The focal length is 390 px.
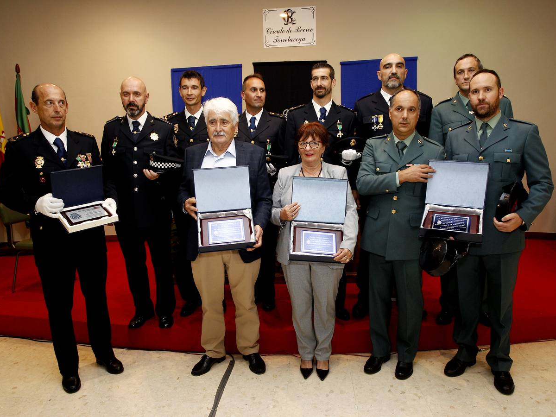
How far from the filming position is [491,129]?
91.2 inches

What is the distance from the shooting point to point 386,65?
3.08m

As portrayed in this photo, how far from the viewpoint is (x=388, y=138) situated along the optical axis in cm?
245

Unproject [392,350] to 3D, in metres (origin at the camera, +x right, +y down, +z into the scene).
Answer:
(0.86, 1.07, 2.90)

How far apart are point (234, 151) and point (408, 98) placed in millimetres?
1097

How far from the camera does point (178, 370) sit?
9.03ft

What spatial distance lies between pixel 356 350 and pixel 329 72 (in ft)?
7.05

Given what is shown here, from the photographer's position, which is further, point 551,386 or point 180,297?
point 180,297

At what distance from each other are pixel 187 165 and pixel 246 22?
370 cm

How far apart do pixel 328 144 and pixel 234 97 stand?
3050 mm

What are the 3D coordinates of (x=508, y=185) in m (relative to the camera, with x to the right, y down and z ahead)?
(1.30, -0.13, 2.16)

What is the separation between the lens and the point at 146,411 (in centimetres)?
235

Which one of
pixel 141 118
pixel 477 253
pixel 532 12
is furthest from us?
pixel 532 12

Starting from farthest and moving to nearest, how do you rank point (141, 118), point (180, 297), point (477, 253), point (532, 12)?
point (532, 12) → point (180, 297) → point (141, 118) → point (477, 253)

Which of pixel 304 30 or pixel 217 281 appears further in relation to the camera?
pixel 304 30

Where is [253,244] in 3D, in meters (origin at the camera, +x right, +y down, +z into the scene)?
(-0.14, 0.21, 2.30)

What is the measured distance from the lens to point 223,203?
2.32 m

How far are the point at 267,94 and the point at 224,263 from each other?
351 centimetres

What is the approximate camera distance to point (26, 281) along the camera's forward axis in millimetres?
4213

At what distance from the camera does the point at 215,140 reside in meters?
2.38

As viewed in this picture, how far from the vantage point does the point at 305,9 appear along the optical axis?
5.30 meters

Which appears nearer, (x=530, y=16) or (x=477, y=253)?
(x=477, y=253)

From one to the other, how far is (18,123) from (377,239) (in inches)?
207
